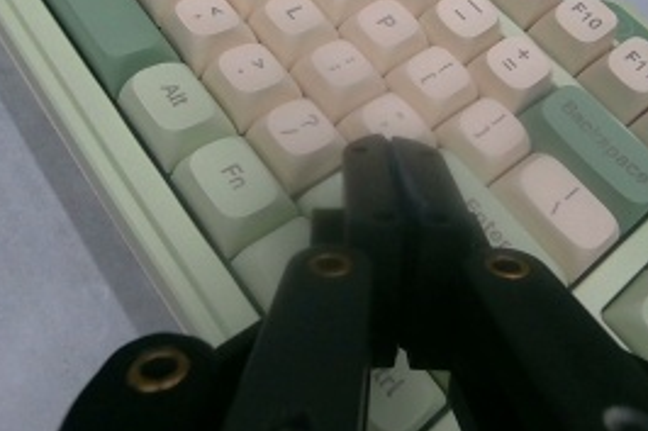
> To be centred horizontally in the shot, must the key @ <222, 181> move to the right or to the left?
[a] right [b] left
a
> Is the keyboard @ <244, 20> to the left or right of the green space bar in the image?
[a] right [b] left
a
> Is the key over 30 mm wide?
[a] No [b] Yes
a
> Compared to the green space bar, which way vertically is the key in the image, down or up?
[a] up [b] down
b
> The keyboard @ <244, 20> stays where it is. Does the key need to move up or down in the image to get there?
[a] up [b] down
a
